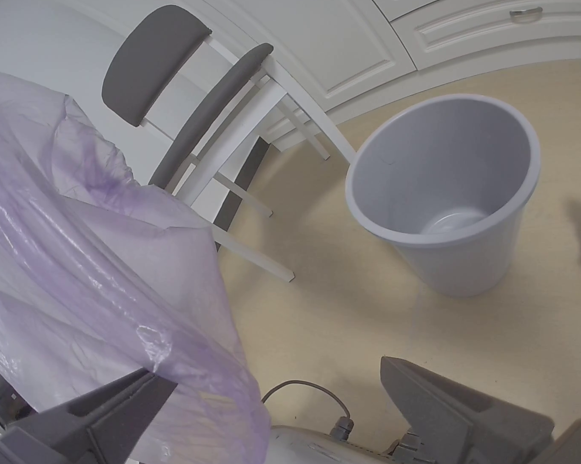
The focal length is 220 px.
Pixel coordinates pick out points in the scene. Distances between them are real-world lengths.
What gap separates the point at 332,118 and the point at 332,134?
577mm

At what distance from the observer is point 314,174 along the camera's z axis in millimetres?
849

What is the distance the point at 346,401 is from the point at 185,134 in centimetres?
57.2

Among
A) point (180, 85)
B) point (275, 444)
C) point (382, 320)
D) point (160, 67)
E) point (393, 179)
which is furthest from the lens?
point (180, 85)

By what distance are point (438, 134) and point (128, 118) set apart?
2.676 ft

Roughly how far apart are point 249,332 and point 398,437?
49.9 cm

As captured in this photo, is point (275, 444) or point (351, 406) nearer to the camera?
point (275, 444)

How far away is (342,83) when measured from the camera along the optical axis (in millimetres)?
732

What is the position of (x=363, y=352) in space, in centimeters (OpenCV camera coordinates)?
(14.5, 23.0, 38.1)

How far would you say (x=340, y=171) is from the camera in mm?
735

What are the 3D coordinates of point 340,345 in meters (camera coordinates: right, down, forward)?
(0.108, 0.236, 0.421)

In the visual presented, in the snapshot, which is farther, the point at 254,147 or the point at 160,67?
the point at 254,147

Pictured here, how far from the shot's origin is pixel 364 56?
61.0 cm

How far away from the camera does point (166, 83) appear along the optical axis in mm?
555

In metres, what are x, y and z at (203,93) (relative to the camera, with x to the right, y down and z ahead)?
(-0.416, -0.695, 0.949)

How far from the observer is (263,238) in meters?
0.87

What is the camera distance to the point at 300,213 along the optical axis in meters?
0.78

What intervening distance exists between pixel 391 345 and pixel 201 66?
1180 millimetres

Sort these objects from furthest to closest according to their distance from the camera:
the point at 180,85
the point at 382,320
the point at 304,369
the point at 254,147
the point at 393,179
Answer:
1. the point at 254,147
2. the point at 180,85
3. the point at 304,369
4. the point at 382,320
5. the point at 393,179

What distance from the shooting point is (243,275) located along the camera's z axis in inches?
33.05

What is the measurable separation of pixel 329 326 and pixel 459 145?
1.393 feet

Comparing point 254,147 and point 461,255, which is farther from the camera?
point 254,147

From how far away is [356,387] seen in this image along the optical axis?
13.68 inches
